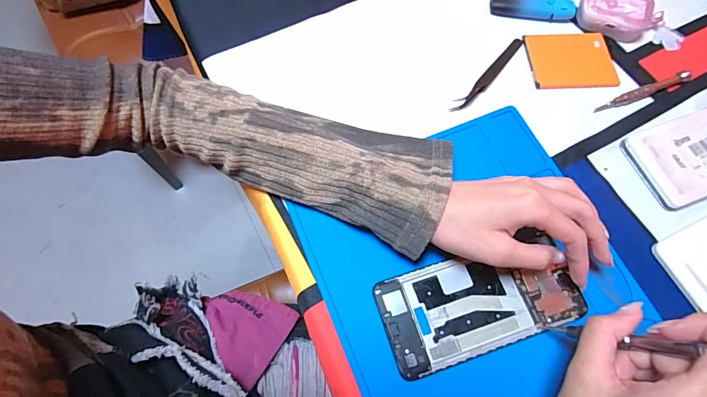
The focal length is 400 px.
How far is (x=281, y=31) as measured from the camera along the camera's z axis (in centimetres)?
40.0

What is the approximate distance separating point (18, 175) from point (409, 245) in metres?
1.28

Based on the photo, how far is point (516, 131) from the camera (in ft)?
1.19

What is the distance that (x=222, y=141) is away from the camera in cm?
30.5

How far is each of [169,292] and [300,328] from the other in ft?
0.55

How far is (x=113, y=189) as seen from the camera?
1138 millimetres

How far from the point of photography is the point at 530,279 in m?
0.31

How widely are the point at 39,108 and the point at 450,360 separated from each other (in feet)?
1.06

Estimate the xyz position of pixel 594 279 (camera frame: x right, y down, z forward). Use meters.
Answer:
(0.188, 0.063, 0.316)

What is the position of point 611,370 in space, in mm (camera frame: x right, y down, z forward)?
(143, 95, 226)

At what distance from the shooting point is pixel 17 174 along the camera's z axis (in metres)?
1.09

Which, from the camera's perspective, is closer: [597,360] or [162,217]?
[597,360]

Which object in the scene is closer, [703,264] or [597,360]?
[597,360]

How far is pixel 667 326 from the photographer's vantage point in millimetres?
217

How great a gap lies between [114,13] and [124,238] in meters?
0.60

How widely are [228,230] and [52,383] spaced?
81.6 centimetres

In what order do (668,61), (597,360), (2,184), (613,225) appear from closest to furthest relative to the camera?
(597,360), (613,225), (668,61), (2,184)

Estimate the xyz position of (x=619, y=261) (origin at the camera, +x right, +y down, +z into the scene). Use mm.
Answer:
(212, 50, 323)

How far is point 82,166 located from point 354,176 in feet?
3.81

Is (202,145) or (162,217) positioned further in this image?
(162,217)

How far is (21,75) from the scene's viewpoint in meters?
0.24

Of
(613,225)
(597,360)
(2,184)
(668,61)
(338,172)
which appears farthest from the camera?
(2,184)

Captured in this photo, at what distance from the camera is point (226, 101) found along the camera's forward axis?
306 mm
